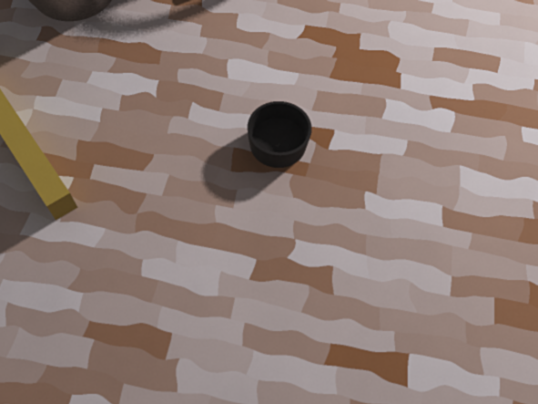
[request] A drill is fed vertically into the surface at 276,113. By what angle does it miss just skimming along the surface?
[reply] 7 deg
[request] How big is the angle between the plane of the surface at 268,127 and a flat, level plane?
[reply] 0 deg
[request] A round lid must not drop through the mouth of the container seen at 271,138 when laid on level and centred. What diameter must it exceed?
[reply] 34 millimetres
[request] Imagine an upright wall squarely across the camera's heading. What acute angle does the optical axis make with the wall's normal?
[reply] 63 deg
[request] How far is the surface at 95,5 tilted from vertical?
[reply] 19 deg
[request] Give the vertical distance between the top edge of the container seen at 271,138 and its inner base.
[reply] 13 millimetres
